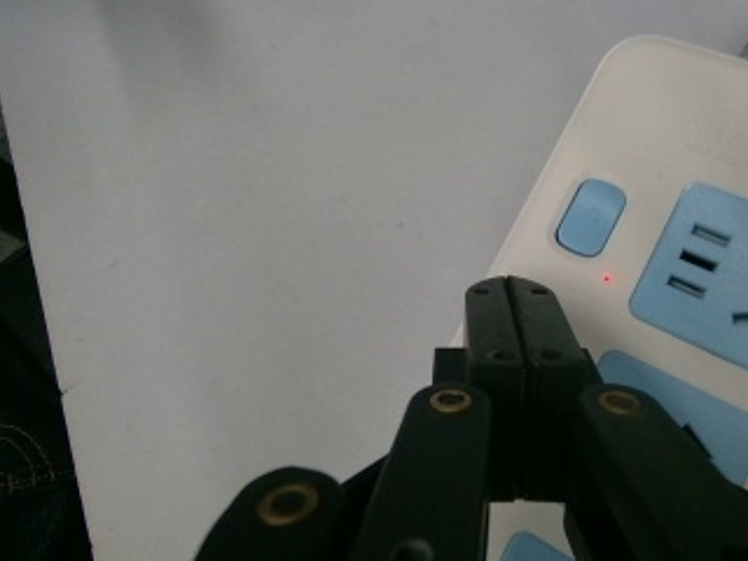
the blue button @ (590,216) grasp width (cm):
1.2
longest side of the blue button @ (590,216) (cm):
1.8
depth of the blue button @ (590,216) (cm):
11.7
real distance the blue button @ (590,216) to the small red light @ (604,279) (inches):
0.6
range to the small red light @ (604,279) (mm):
113
